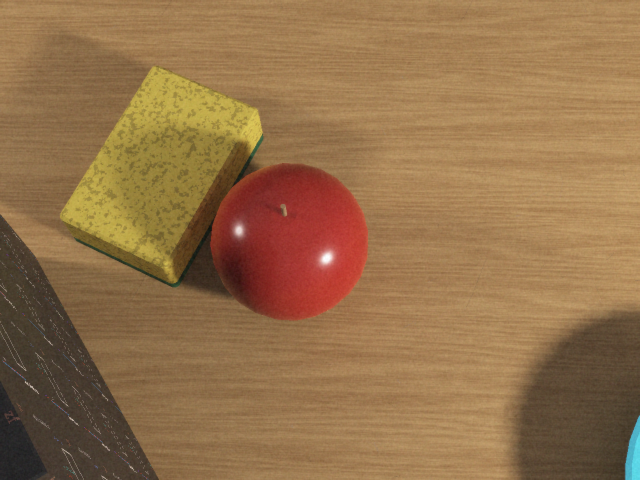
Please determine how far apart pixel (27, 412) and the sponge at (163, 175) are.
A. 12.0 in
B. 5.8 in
A. 12.0 in
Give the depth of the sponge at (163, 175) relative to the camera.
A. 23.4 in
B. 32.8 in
A. 23.4 in
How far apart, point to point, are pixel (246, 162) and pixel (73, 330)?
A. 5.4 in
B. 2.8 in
A. 5.4 in
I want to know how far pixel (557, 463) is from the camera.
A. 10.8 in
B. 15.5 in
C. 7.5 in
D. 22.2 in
D. 22.2 in
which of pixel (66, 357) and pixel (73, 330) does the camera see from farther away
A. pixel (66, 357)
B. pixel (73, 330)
B. pixel (73, 330)
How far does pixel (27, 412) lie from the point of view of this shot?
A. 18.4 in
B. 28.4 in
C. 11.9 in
C. 11.9 in
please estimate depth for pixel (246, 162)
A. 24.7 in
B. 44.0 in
A. 24.7 in
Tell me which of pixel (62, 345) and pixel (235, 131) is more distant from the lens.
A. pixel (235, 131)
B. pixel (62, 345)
A. pixel (235, 131)
